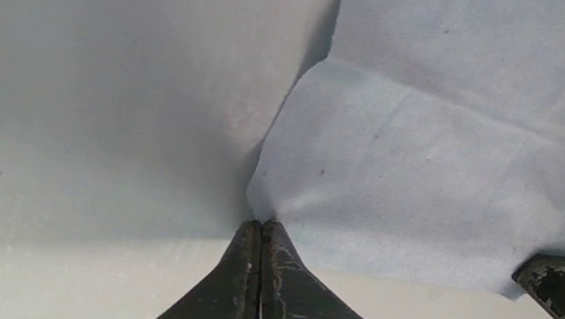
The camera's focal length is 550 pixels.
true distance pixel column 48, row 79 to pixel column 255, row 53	4.6 cm
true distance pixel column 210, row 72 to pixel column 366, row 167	5.5 cm
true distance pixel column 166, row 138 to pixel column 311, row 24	4.4 cm
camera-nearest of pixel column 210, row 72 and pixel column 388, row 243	pixel column 210, row 72
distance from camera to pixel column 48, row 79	11.4 cm
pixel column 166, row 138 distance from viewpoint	13.2 cm
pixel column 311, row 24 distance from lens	13.0 cm
